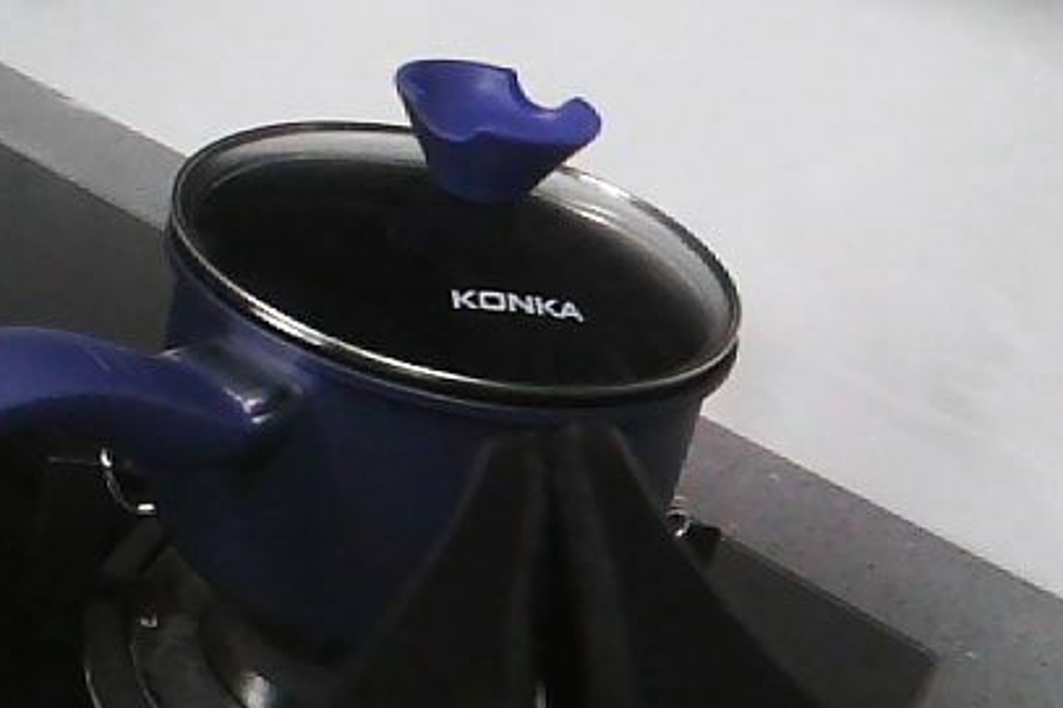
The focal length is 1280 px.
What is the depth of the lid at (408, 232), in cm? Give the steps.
Actual size ≈ 16.7 cm
Opposite edges: (188, 163), (734, 334)
Size in pixels = √((734 - 188)² + (334 - 163)²) = 572 px
Depth = focal length × actual size / size in pixels = 1280 × 16.7 / 572 = 37.4 cm
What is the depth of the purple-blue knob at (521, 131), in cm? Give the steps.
Actual size ≈ 5.2 cm
Opposite edges: (416, 131), (596, 131)
Size in pixels = 596 - 416 = 180 px
Depth = focal length × actual size / size in pixels = 1280 × 5.2 / 180 = 37.0 cm
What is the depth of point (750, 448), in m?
0.602
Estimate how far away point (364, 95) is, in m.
0.726
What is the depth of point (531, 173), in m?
0.369
